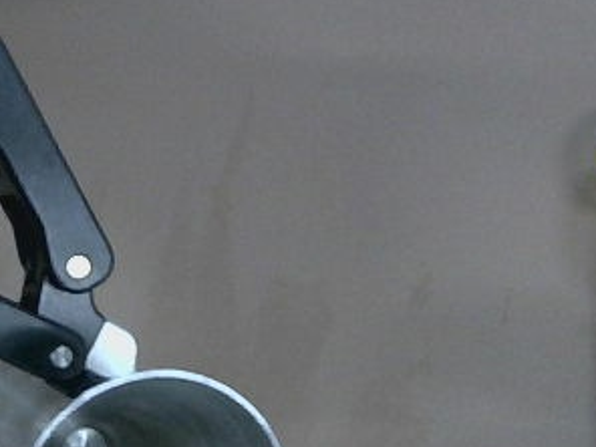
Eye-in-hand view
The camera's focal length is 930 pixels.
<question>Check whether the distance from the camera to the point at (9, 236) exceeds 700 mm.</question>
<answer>no</answer>
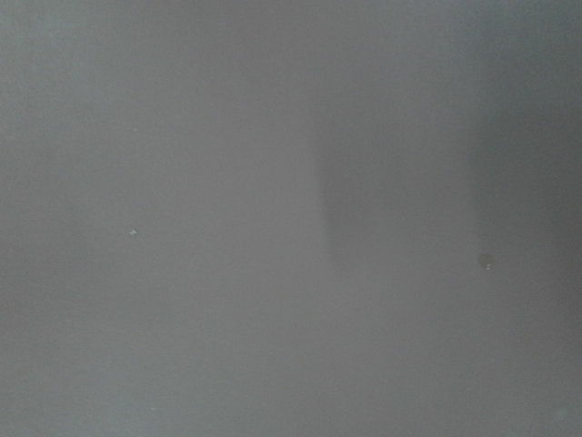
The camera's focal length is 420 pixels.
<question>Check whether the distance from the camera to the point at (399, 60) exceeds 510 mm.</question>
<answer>no</answer>
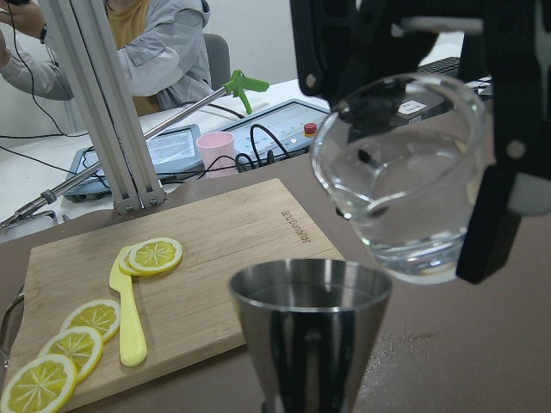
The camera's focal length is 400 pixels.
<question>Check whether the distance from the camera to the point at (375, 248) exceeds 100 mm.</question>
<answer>yes</answer>
